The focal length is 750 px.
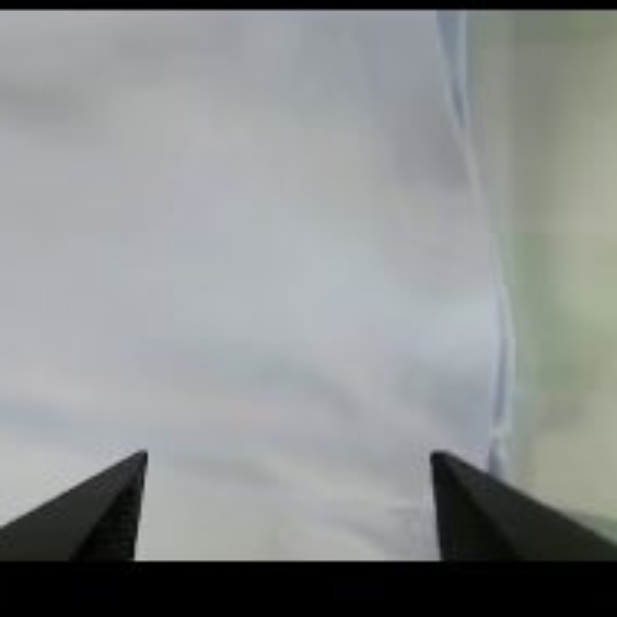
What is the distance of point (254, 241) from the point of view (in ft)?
0.697

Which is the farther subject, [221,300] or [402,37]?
[221,300]

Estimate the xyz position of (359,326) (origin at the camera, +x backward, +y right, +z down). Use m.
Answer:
(-0.214, 0.014, 0.005)

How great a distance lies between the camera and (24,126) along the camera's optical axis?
22.2 centimetres

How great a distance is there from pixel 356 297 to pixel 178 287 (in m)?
0.059

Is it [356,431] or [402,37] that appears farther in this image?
[356,431]

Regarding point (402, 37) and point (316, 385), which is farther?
point (316, 385)

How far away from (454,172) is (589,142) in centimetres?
3.0

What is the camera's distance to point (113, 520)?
0.538 ft

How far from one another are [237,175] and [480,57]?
7.1 cm

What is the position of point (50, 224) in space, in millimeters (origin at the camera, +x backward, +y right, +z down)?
(-242, -83, -27)

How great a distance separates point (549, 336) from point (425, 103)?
0.067 meters

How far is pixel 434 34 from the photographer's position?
0.536 feet

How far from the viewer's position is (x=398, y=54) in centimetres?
16.9

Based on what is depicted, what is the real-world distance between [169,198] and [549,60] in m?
0.109

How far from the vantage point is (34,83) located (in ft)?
0.697

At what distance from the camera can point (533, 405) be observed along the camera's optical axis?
205mm

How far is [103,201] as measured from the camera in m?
0.227

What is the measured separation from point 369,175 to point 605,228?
0.056 meters

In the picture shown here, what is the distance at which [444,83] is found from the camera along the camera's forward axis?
0.550 ft

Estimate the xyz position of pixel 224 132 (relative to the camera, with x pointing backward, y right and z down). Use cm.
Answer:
(-19.6, -2.2, -4.6)
